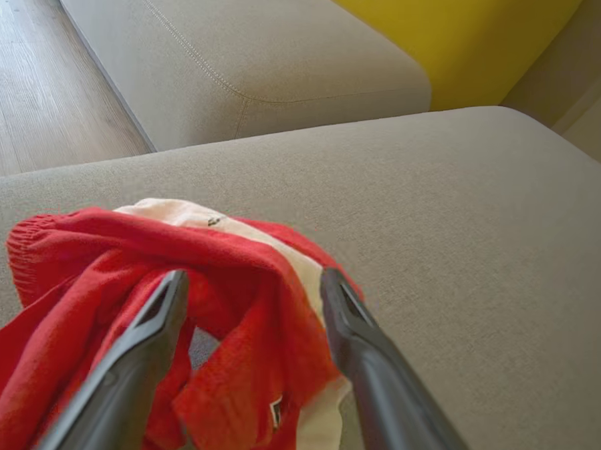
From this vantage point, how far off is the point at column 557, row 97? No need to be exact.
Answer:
Its depth is about 0.85 m.
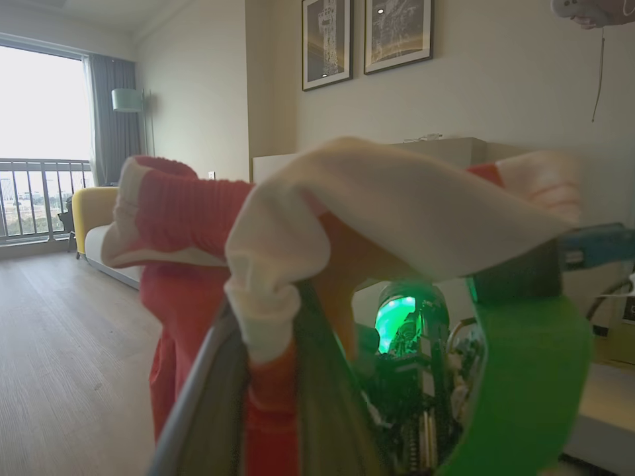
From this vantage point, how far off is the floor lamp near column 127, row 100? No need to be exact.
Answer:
Its depth is about 2.96 m.
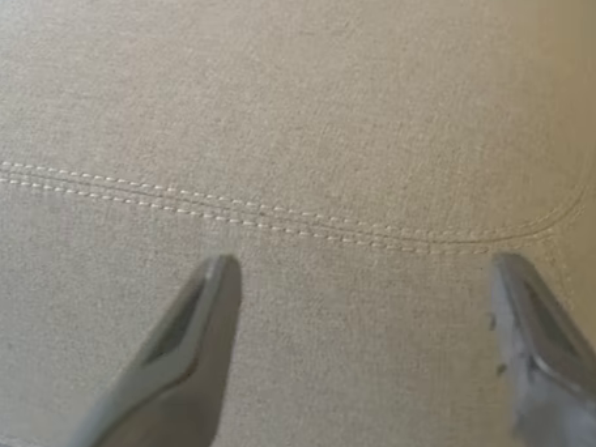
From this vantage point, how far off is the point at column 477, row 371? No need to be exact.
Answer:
Its depth is about 0.29 m.
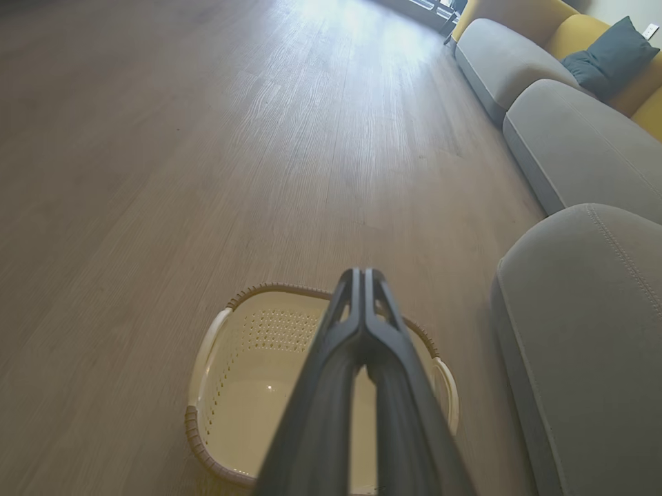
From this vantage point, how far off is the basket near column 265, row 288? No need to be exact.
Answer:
Its depth is about 0.46 m.
